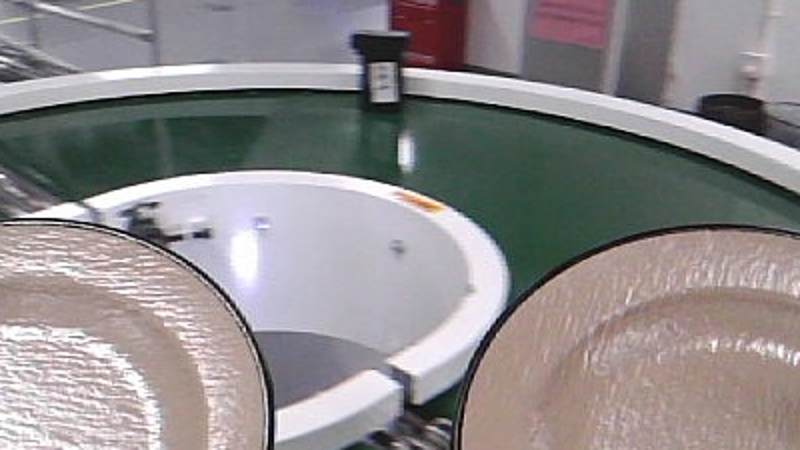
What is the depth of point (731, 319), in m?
0.45
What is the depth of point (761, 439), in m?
0.41
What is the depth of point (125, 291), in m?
0.47
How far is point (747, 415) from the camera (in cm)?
41.8
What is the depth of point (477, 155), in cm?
149.1
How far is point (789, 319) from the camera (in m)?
0.44
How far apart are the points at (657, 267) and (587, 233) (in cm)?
82.1
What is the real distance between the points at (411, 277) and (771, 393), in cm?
87.1
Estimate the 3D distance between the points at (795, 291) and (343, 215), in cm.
90.3
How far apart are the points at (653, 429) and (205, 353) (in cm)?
20.2
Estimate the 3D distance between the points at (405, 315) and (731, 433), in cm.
90.9
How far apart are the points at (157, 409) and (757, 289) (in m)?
0.28
